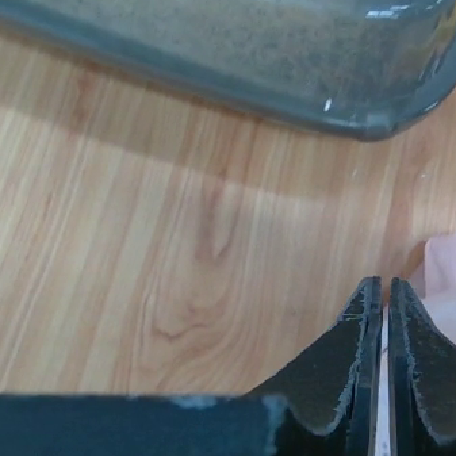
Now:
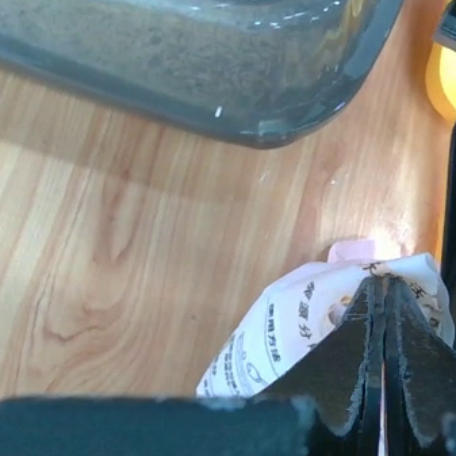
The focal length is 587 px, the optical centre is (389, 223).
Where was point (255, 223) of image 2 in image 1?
[348, 219]
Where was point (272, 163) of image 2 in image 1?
[363, 158]
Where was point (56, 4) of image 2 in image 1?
[176, 3]
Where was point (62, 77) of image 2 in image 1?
[176, 76]
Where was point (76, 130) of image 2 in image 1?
[174, 130]
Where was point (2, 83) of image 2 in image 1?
[103, 86]
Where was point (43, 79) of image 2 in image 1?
[158, 78]
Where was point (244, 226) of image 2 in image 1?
[338, 222]
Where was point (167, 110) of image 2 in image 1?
[276, 106]
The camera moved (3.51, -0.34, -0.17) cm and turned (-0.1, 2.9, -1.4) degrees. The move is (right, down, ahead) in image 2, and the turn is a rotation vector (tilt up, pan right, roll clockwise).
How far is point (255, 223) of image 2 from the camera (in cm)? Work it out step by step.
In image 1: (348, 219)
Lens distortion: small
Corrected for the turn = (348, 219) rotated by (0.1, -2.9, 1.4) degrees = (318, 217)
Parallax in x = 318 - 255 = 63 px
Pixels from centre = 318 - 389 = -71 px
Depth = (focal length * move right - pixels from centre * move ahead) / parallax = (587 * 3.51 - (-71) * (-0.17)) / 63 = (2060.37 - 12.07) / 63 = 2048.3 / 63 = 32.5 cm
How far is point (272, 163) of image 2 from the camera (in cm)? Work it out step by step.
In image 1: (363, 158)
Lens distortion: small
Corrected for the turn = (363, 158) rotated by (0.1, -2.9, 1.4) degrees = (335, 156)
Parallax in x = 335 - 272 = 63 px
Pixels from centre = 335 - 389 = -54 px
Depth = (focal length * move right - pixels from centre * move ahead) / parallax = (587 * 3.51 - (-54) * (-0.17)) / 63 = (2060.37 - 9.18) / 63 = 2051.19 / 63 = 32.6 cm
